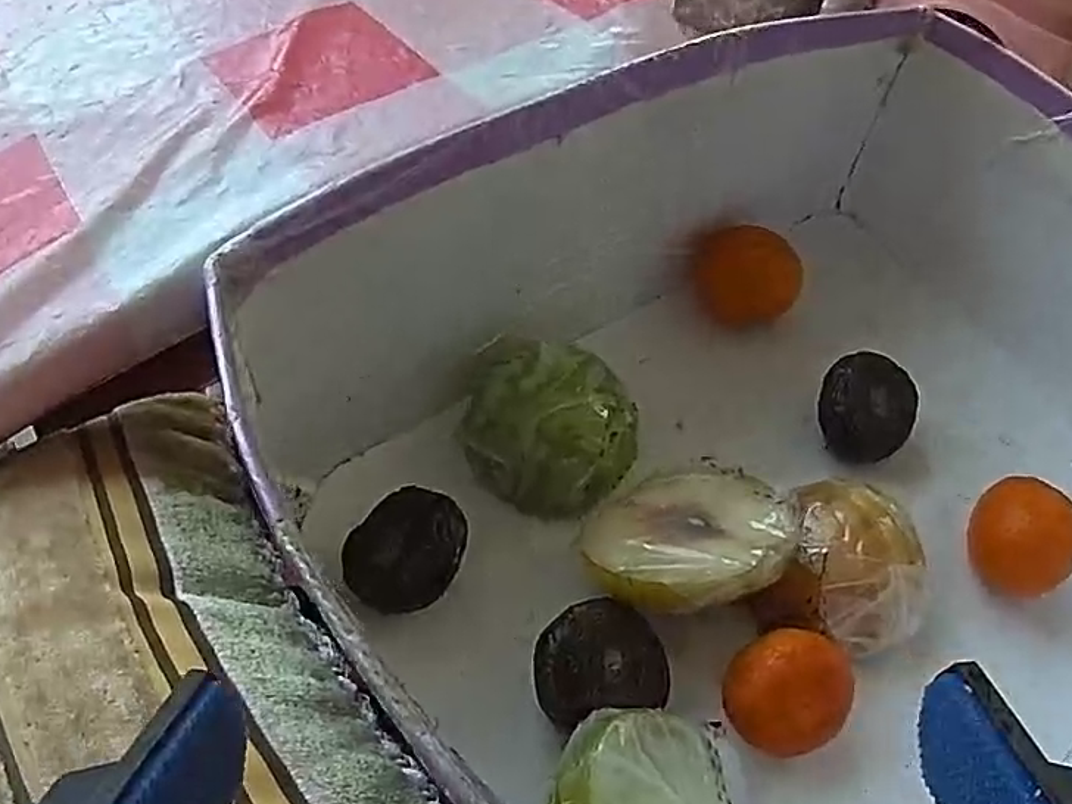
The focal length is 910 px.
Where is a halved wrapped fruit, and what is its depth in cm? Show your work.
Pixel: (688, 539)
Edge pixels: (588, 565), (794, 512)
Size in pixels = √((794 − 588)² + (565 − 512)²) = 213 px
Actual size ≈ 6.4 cm
Depth = focal length × actual size / size in pixels = 910 × 6.4 / 213 = 27.3 cm
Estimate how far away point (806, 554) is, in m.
0.275
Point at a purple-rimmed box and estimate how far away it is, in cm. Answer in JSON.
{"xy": [876, 28], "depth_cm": 31.3}
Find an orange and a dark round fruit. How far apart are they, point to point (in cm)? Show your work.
Orange: at (747, 274), depth ≈ 34.2 cm
Dark round fruit: at (600, 664), depth ≈ 25.0 cm
Offset across the image ≈ 13.9 cm
Depth offset = 34.2 − 25.0 = 9.2 cm
Total distance = √(offset across the image² + depth offset²) = √(13.9² + 9.2²) = 16.7 cm
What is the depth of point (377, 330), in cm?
26.2
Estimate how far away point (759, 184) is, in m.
0.354
